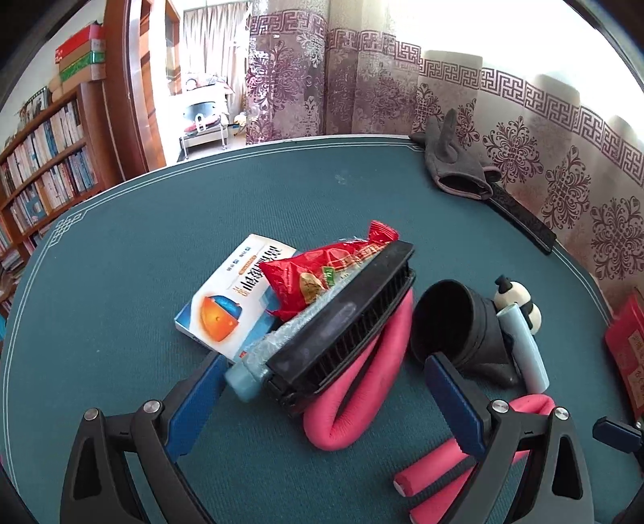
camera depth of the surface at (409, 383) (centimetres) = 13.1
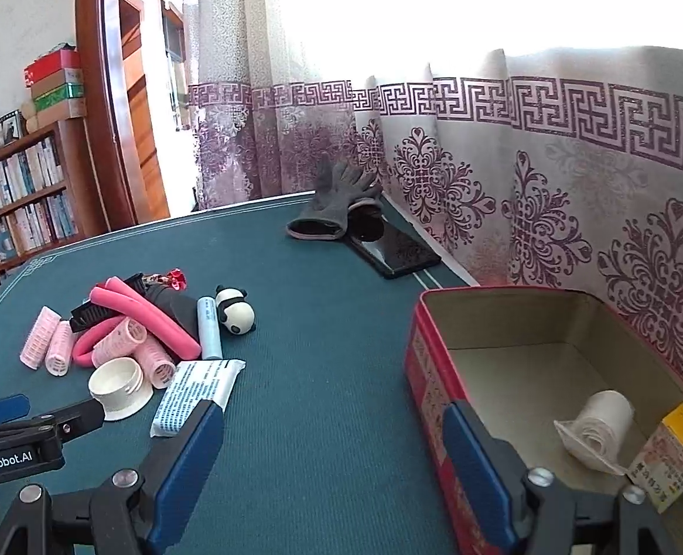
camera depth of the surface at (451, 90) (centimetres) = 33.3
